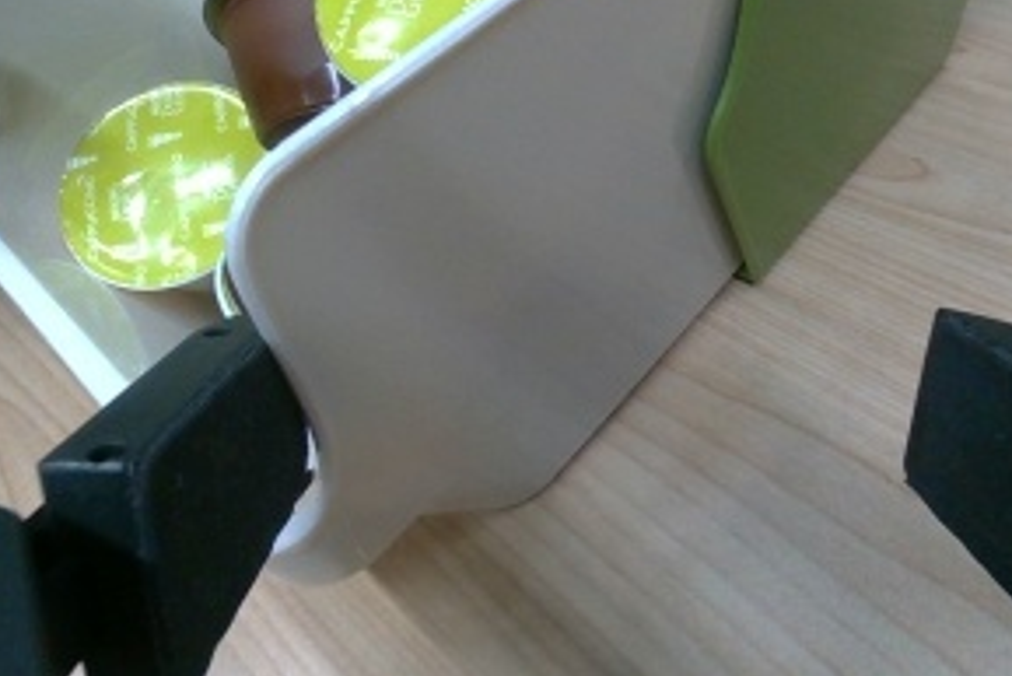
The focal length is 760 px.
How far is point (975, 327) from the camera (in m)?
0.084
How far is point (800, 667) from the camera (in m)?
0.142
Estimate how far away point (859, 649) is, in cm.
14.2
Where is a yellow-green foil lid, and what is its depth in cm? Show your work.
Pixel: (169, 152)
Opposite edges: (116, 281), (193, 85)
Size in the image = √((193 − 116)² + (281 − 85)²) = 211 px
Actual size ≈ 5.0 cm
Distance = focal length × actual size ÷ size in the image = 760 × 5.0 ÷ 211 = 18.0 cm
